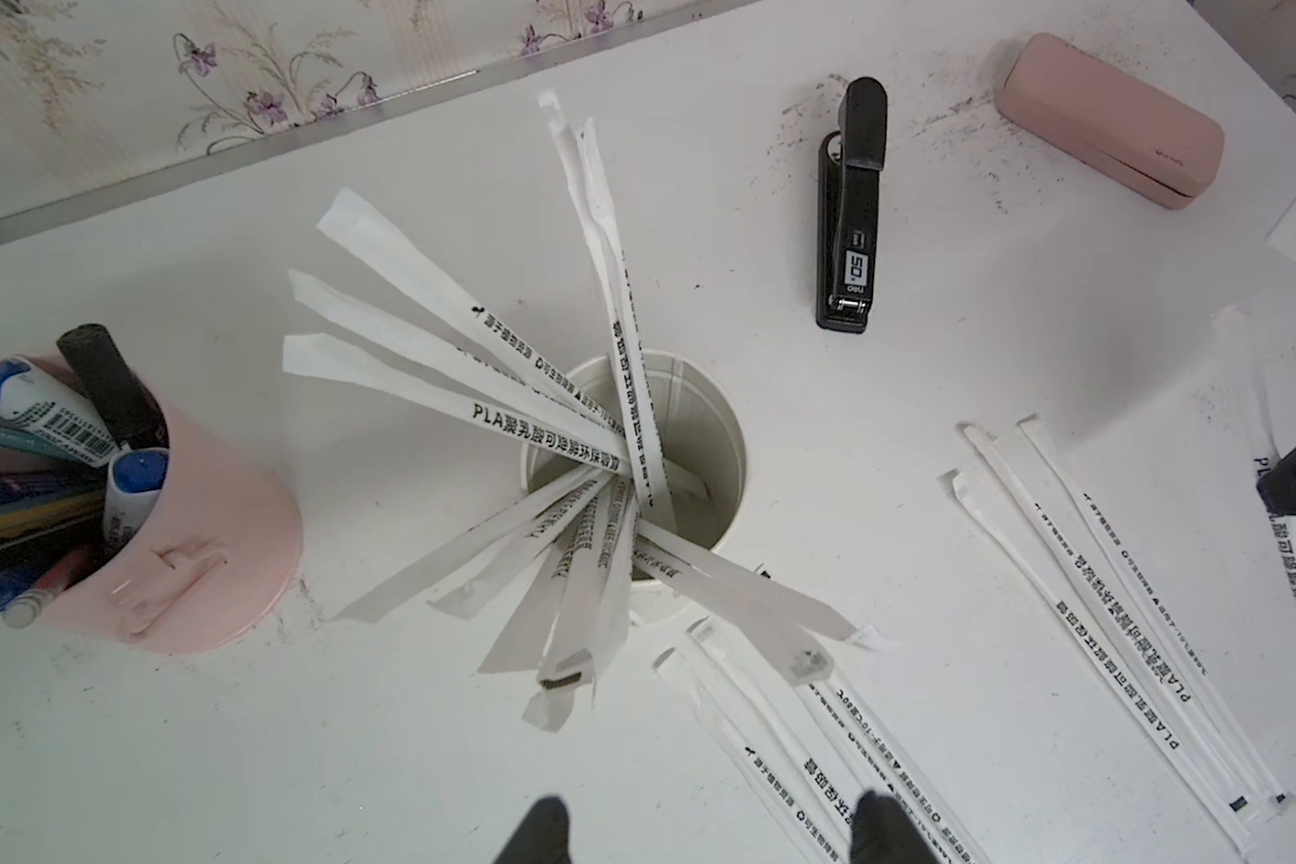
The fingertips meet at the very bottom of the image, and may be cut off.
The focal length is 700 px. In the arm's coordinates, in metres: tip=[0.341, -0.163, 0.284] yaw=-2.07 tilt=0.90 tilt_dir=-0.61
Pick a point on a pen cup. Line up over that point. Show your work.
Pen cup: at (195, 580)
Where the gripper would land: (651, 791)
Error right in the image: about -0.188 m
Error up in the image: about 0.074 m
Image right, in the arm's axes = (cos(yaw), sin(yaw)) = (cos(-2.07), sin(-2.07)) = (-0.479, -0.878)
Image up, in the arm's axes = (-sin(yaw), cos(yaw)) = (0.878, -0.479)
Move = error right * image right + error up * image up = -0.188 * (-0.479, -0.878) + 0.074 * (0.878, -0.479) = (0.155, 0.130) m
Goal = tip + move = (0.341, -0.163) + (0.155, 0.130) = (0.496, -0.033) m
Distance to move = sqrt(0.155^2 + 0.130^2) = 0.202 m
Already lined up (within 0.02 m)? 0.202 >= 0.02, so no
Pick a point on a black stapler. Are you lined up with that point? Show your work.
Black stapler: at (850, 174)
Where the gripper would land: (651, 791)
Error right in the image: about 0.107 m
Error up in the image: about 0.326 m
Image right, in the arm's axes = (cos(yaw), sin(yaw)) = (cos(-2.07), sin(-2.07)) = (-0.479, -0.878)
Image up, in the arm's axes = (-sin(yaw), cos(yaw)) = (0.878, -0.479)
Move = error right * image right + error up * image up = 0.107 * (-0.479, -0.878) + 0.326 * (0.878, -0.479) = (0.235, -0.250) m
Goal = tip + move = (0.341, -0.163) + (0.235, -0.250) = (0.576, -0.413) m
Distance to move = sqrt(0.235^2 + (-0.250)^2) = 0.343 m
Lined up (within 0.02 m)? 0.343 >= 0.02, so no
